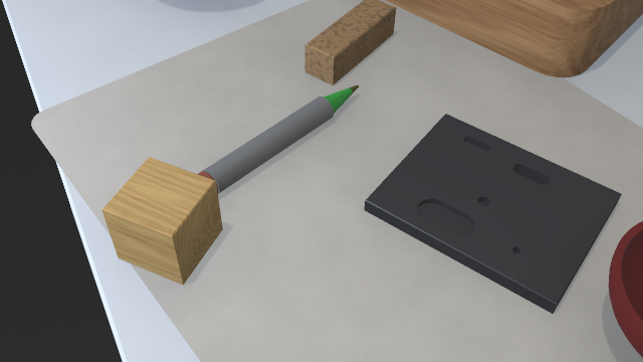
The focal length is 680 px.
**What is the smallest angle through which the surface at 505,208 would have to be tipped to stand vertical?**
90 degrees.

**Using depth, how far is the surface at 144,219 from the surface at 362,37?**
203 mm.

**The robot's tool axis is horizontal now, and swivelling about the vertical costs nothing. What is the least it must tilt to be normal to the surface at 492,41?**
0 degrees.

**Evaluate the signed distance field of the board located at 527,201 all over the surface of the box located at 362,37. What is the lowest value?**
75 mm.

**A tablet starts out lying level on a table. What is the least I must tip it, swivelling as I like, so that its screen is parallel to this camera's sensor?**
43 degrees.

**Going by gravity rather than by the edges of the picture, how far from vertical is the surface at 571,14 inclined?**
0 degrees.

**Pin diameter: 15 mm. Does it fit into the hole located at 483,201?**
Nope.

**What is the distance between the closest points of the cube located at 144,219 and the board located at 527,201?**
76 mm.

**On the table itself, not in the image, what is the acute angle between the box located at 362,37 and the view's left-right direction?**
53 degrees.

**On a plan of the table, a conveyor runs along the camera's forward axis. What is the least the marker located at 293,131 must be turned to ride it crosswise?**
45 degrees.

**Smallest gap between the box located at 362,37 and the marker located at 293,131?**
15 mm.

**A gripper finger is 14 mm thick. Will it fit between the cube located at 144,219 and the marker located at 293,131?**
Nope.

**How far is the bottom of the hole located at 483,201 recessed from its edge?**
4 mm.

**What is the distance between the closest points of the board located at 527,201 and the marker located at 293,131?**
54 mm.

